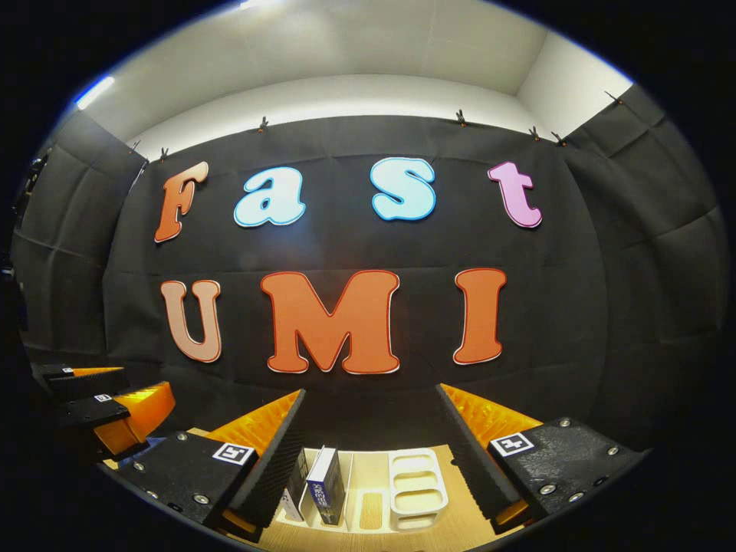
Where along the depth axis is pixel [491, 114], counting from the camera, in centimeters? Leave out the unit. 76
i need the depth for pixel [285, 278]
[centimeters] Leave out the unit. 62
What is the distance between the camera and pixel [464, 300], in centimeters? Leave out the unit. 63
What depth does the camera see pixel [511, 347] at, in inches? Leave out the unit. 24
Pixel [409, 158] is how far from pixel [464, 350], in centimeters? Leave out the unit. 68
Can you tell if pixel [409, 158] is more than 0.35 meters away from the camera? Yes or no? Yes
